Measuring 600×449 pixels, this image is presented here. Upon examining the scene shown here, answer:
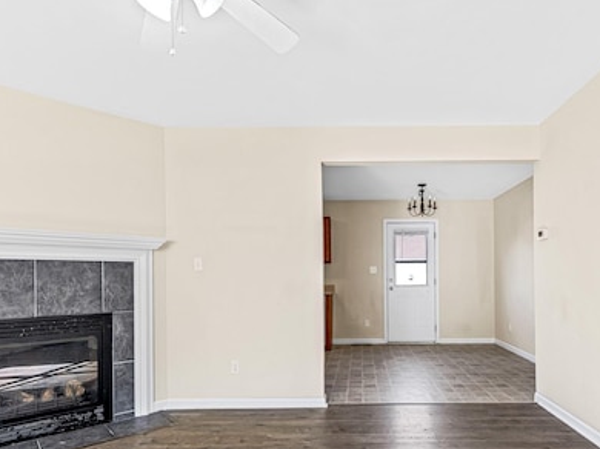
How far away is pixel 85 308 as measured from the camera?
361 cm

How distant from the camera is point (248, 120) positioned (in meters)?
3.87

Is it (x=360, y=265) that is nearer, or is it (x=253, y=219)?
(x=253, y=219)

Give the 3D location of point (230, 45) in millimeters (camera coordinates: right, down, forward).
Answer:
(-359, -973, 2680)

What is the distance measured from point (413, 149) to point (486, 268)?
14.1 feet

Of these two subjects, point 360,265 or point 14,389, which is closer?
point 14,389

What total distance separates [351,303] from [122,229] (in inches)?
179

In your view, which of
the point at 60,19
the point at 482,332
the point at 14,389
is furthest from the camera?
the point at 482,332

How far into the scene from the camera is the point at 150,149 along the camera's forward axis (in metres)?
4.01

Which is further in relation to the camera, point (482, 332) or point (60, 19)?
point (482, 332)

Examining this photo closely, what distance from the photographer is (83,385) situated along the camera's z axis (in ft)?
11.7

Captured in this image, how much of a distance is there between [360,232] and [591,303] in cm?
504

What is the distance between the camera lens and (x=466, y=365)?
206 inches

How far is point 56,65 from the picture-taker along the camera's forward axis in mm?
3072

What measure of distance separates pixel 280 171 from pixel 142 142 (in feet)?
3.73

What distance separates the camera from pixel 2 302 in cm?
328

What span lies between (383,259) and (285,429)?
15.4 ft

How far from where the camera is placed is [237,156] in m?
4.00

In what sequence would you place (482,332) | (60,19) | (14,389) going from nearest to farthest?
(60,19) → (14,389) → (482,332)

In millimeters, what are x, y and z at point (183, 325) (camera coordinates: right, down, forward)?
(-972, 890, 3908)

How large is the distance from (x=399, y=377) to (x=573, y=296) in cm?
231

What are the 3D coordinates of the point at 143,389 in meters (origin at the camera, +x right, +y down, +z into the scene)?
(-1.25, 1.38, 3.70)

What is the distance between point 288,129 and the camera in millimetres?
3959
